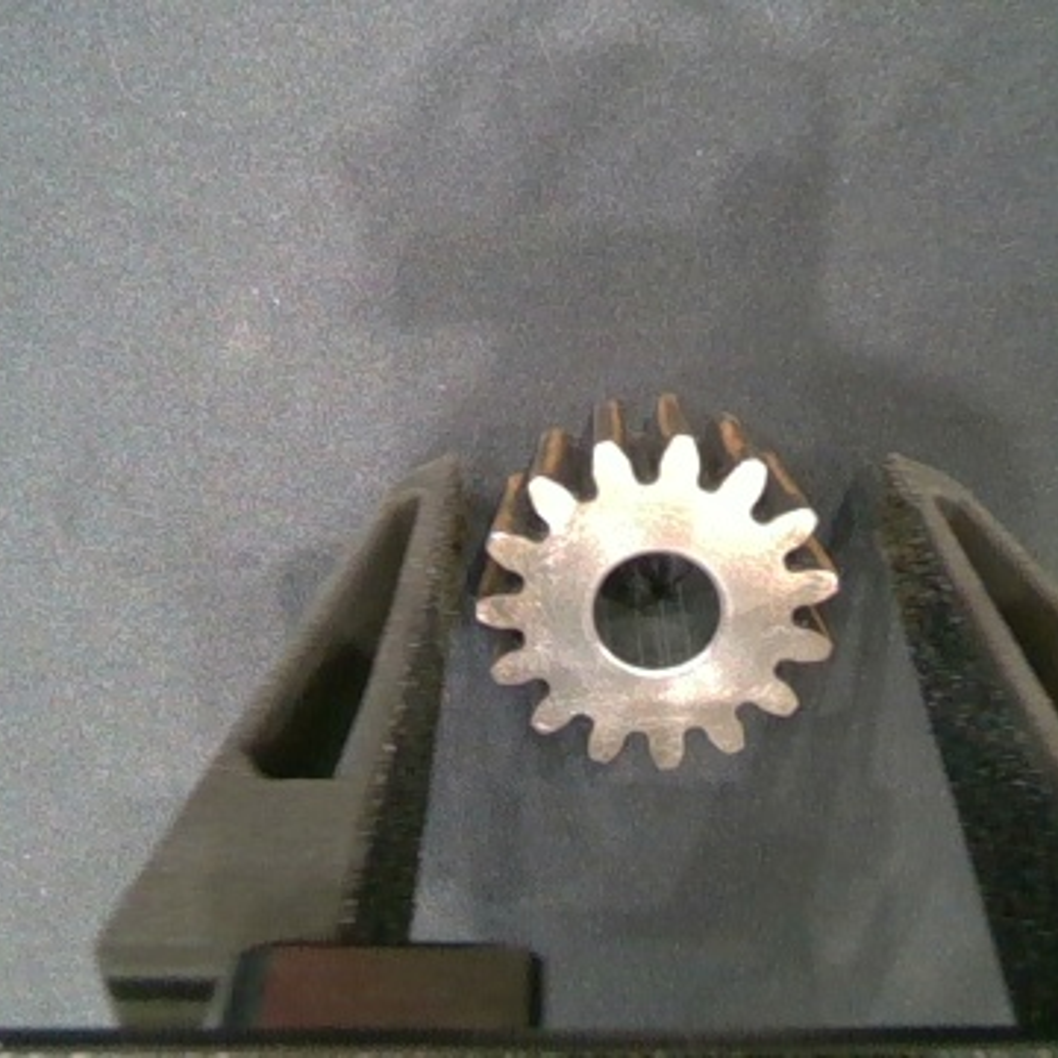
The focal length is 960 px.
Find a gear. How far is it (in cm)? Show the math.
Pixel: (603, 553)
Opposite edges: (492, 559), (815, 603)
Apparent size = √((815 − 492)² + (603 − 559)²) = 326 px
True size ≈ 3.7 cm
Distance from the camera = focal length × true size ÷ apparent size = 960 × 3.7 ÷ 326 = 10.9 cm
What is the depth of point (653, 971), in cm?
16.0
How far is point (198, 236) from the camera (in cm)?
12.4
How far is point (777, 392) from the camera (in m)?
0.128
